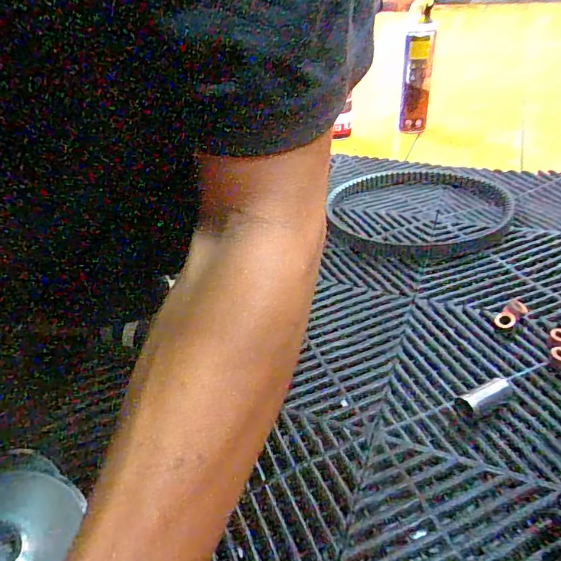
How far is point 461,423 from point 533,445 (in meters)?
0.057

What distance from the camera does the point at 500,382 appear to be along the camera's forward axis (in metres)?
0.429

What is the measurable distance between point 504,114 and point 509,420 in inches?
46.92

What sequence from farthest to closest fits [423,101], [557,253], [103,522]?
[423,101], [557,253], [103,522]

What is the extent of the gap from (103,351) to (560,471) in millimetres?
350

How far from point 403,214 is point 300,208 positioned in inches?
21.43

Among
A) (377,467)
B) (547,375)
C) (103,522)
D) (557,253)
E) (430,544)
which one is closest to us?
(103,522)

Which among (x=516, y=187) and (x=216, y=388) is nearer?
(x=216, y=388)

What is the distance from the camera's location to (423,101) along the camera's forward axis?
1011 millimetres

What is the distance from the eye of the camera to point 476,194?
76.3 cm

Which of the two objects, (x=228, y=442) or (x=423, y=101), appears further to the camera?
(x=423, y=101)

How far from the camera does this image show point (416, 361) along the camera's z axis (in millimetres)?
475

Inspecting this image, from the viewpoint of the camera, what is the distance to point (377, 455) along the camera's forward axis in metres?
0.394

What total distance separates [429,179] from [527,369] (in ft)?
1.445

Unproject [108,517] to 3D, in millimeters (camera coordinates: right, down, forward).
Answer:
(-66, 91, 181)

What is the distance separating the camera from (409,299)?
55.2 cm

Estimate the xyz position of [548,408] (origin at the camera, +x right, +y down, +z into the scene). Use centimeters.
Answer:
(23.9, 11.4, 42.0)

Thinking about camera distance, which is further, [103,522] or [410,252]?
[410,252]

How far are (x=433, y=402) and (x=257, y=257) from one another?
0.290 meters

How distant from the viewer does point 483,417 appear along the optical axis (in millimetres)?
404

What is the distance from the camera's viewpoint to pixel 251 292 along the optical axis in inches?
8.32

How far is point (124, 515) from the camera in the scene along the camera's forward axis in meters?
0.181

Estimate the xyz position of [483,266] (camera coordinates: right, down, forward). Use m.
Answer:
(0.266, -0.019, 0.616)
